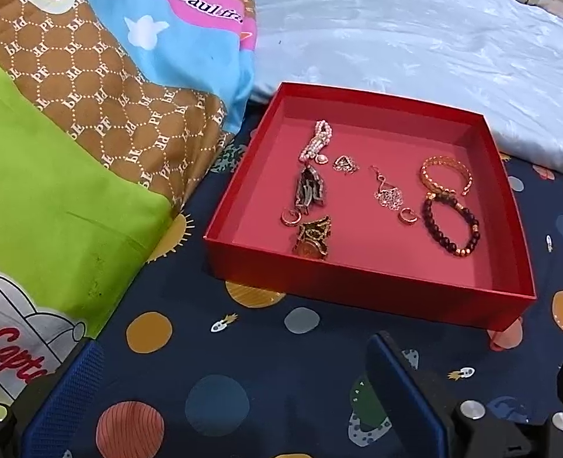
nearest to cam (pixel <61, 379>|pixel <360, 126>):
pixel <61, 379>
measured distance pixel <360, 126> to pixel <76, 90> (cm):
30.6
camera-to-pixel <197, 275> distance (cm):
27.7
pixel <207, 54> observed depth (cm):
37.9
more distant: pixel <412, 344> or pixel <398, 50>:
pixel <398, 50>
dist pixel <398, 50> to pixel <197, 275> (cm):
44.5
